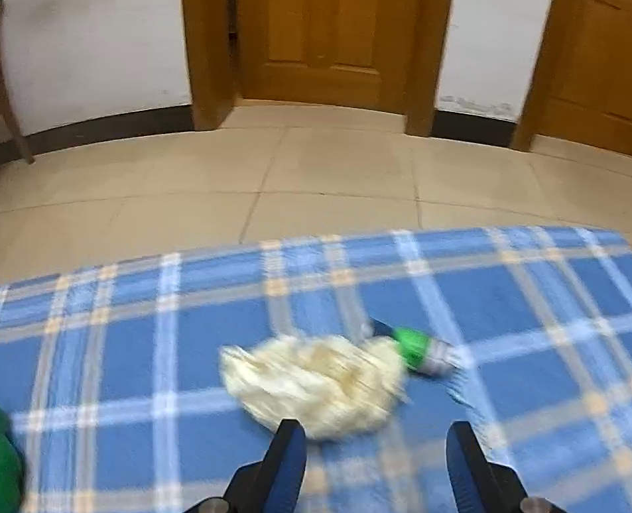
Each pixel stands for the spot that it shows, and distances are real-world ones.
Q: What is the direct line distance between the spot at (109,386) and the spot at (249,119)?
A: About 168.3 centimeters
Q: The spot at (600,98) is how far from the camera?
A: About 149.8 centimeters
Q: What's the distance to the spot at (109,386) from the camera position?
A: About 19.1 centimeters
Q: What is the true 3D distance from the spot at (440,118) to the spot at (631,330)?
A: About 147.3 centimeters
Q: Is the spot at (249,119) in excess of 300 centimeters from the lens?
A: No
